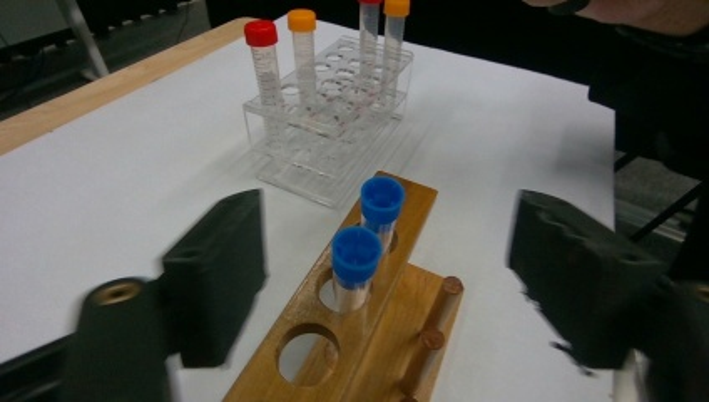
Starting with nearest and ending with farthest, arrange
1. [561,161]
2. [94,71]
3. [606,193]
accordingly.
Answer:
[606,193]
[561,161]
[94,71]

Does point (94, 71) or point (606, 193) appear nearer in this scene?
point (606, 193)

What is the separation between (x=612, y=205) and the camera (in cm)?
31.4

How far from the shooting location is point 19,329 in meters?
0.216

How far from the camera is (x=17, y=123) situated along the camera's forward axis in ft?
1.296

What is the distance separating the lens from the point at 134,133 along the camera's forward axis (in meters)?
0.358

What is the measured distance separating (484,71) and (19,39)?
1.733m

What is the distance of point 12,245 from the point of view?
0.258 meters

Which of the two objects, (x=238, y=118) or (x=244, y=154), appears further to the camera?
(x=238, y=118)

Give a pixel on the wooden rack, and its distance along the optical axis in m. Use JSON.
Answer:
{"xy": [393, 335], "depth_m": 0.207}

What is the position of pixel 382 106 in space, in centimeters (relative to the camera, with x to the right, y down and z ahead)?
(2.6, -9.2, 35.2)

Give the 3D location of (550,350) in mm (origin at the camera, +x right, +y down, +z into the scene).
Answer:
(120, 91, 221)

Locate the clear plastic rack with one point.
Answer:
(335,126)

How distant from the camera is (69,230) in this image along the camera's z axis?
0.885 ft

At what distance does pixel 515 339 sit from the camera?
0.225 m

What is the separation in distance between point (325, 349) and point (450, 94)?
344 mm

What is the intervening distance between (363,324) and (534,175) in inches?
10.56

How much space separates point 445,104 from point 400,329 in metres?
0.292

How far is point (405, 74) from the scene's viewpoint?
0.351 metres
